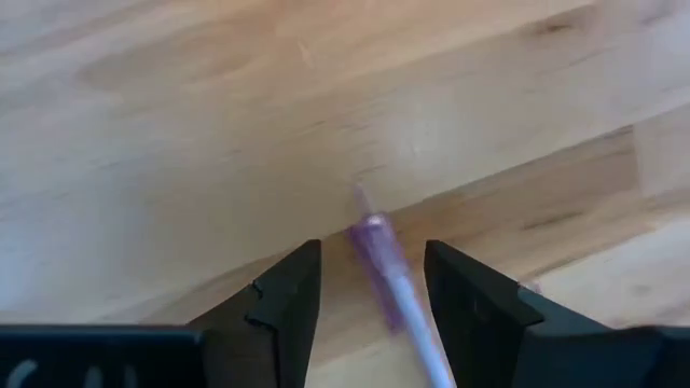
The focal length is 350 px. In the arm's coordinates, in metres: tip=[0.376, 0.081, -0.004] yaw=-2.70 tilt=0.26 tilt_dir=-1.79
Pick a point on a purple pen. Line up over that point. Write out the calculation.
Purple pen: pixel (390, 282)
Where the gripper would land: (371, 247)
Error right in the image: about 0.007 m
Error up in the image: about -0.013 m
Image right, in the arm's axes = (cos(yaw), sin(yaw)) = (cos(-2.70), sin(-2.70)) = (-0.904, -0.427)
Image up, in the arm's axes = (-sin(yaw), cos(yaw)) = (0.427, -0.904)
Move = error right * image right + error up * image up = 0.007 * (-0.904, -0.427) + (-0.013) * (0.427, -0.904) = (-0.012, 0.009) m
Goal = tip + move = (0.376, 0.081) + (-0.012, 0.009) = (0.364, 0.090) m
Length of the move = sqrt((-0.012)^2 + 0.009^2) = 0.015 m
Lined up before moving (within 0.02 m)? 0.015 < 0.02, so yes
